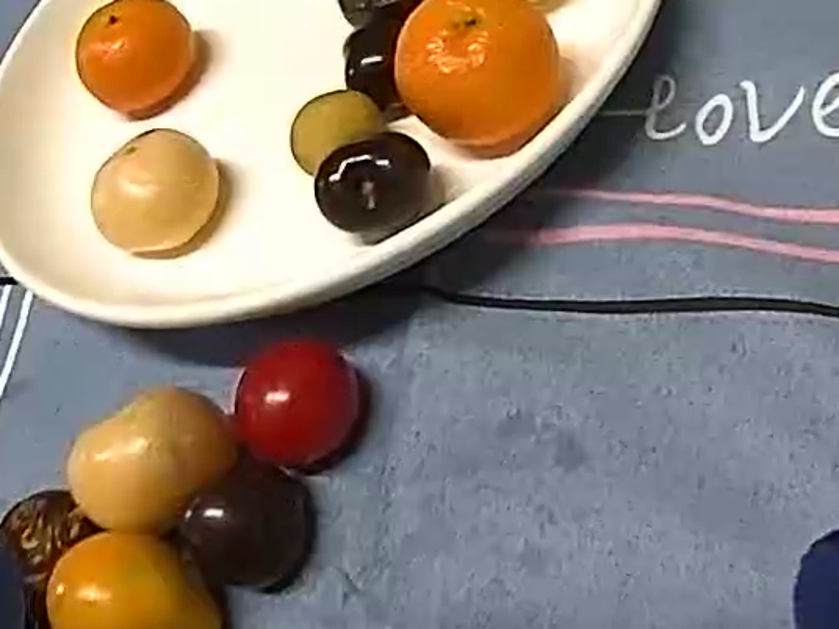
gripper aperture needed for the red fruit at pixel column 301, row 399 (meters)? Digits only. 0.032
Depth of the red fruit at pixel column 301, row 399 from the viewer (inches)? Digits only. 9.3
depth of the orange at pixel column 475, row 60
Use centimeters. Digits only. 25.0
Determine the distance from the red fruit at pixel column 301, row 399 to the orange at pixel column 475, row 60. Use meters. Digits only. 0.099
